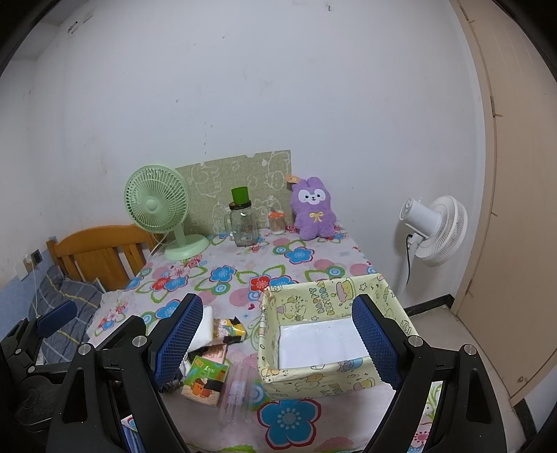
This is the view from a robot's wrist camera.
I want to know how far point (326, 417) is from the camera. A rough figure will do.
20 centimeters.
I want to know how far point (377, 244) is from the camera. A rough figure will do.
88 centimeters.
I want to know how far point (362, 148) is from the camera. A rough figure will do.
71 centimeters.
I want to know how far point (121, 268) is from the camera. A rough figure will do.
86 centimeters.
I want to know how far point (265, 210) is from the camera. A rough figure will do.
80 centimeters.
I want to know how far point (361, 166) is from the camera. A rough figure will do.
74 centimeters.
